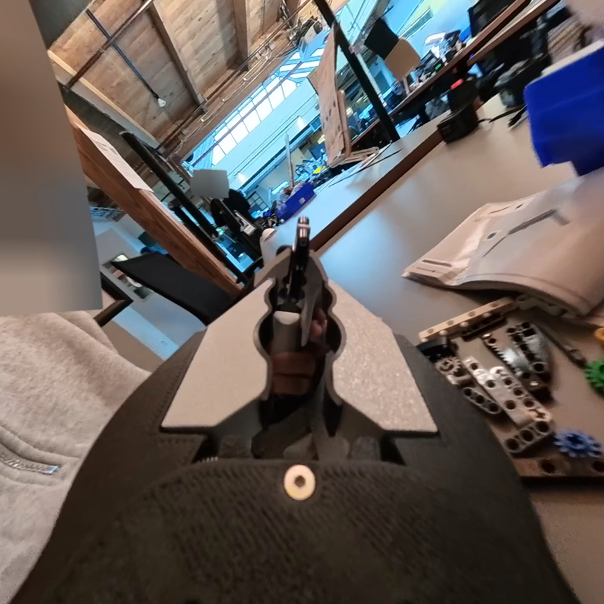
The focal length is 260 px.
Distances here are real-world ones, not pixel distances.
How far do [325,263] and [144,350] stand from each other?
153.34 inches

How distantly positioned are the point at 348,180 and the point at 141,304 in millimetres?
4125

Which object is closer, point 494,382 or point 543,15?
point 494,382

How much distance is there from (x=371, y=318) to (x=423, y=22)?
7655mm

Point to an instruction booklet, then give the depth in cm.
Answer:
(514, 248), 20.1 cm

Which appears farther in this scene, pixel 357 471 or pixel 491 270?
pixel 491 270

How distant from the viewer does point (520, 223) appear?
23.2cm

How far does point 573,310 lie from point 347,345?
0.152m

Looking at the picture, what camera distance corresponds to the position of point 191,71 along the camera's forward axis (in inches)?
172.86

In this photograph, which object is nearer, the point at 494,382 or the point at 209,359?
the point at 209,359

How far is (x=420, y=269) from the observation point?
0.936 feet

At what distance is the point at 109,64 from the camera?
128.75 inches

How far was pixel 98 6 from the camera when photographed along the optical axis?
267.8 cm

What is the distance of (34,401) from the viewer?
177 mm

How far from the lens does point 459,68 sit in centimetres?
191.4

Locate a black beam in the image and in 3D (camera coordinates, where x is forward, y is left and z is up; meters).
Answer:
(302, 240), at (0.146, -0.001, 0.035)

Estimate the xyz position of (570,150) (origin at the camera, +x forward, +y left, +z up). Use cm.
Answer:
(21.8, -22.5, 12.6)

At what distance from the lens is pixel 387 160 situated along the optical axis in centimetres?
87.5

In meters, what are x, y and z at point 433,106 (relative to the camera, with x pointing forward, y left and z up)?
(2.835, -1.435, 2.126)

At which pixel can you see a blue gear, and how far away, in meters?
[576, 444], 0.114 meters
